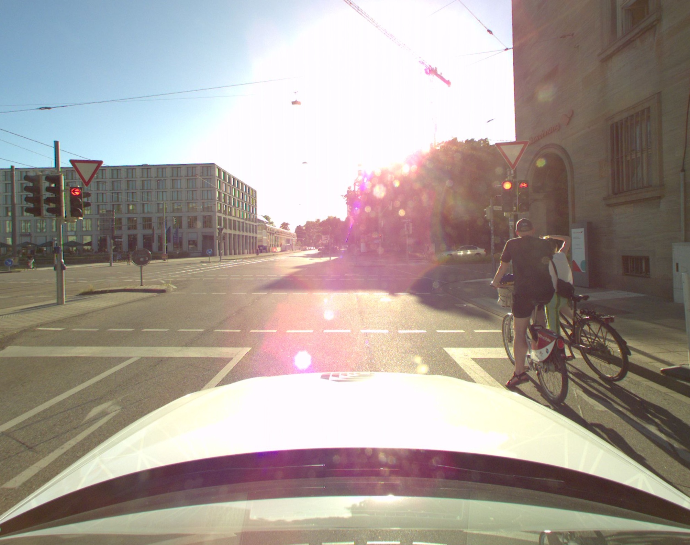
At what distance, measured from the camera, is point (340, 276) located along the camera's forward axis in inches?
700

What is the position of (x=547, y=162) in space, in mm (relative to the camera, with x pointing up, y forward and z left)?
(4225, 12720, -7874)

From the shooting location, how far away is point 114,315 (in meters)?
7.78

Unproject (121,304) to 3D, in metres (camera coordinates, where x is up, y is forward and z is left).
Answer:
(-0.85, 9.32, 6.24)

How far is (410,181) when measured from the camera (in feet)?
142

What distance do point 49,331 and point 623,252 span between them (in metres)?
13.5

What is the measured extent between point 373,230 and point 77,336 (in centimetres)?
4088

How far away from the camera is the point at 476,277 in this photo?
16.5m

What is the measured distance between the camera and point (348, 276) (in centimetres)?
1786

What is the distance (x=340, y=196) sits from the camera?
51.6 meters

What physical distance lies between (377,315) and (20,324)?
7471 millimetres

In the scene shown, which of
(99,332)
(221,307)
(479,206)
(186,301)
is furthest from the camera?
(479,206)

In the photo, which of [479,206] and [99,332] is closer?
[99,332]

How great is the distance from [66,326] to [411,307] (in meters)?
7.66

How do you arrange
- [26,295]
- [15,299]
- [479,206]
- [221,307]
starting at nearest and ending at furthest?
[221,307] < [15,299] < [26,295] < [479,206]

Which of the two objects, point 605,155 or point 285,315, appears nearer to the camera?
point 285,315

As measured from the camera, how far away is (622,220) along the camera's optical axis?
894 centimetres

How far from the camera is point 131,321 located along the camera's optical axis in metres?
7.15

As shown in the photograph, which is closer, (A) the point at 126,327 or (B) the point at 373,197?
(A) the point at 126,327

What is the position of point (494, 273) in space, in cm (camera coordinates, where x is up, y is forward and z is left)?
(-1, 412, -183)

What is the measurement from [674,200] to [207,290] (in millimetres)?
13706

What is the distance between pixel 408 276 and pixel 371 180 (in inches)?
1338

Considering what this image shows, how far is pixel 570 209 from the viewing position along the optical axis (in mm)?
10884
